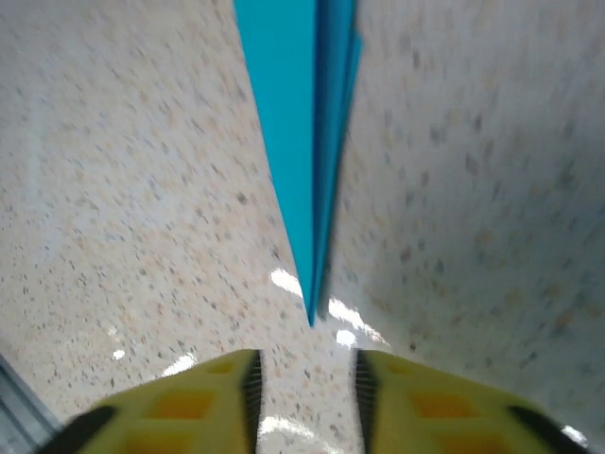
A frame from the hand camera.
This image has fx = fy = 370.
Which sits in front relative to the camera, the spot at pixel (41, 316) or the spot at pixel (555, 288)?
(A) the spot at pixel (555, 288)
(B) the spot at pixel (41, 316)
A
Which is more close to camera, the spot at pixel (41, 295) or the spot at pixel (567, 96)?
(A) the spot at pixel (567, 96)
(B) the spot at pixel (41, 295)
A
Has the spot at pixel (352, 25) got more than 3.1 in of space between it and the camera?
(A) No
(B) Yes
B
